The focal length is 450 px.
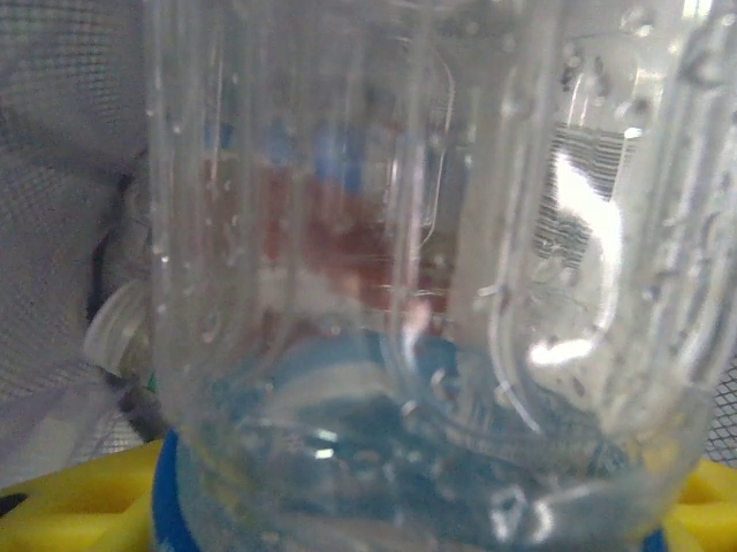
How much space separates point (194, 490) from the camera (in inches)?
2.56

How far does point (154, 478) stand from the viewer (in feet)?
0.230

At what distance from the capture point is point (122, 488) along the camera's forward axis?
6.9 cm

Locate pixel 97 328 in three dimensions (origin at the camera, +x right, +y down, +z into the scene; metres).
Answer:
(-0.131, 0.024, 0.212)

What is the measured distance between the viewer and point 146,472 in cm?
7.1

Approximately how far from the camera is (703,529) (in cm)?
5.6

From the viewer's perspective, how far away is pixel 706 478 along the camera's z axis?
0.064 metres

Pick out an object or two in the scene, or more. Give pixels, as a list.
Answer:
- clear bottle (392,288)

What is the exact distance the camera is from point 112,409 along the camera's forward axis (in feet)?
0.718

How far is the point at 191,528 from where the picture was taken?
6.2cm

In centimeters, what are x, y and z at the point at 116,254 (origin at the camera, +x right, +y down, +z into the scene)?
(-12.2, -1.0, 21.4)
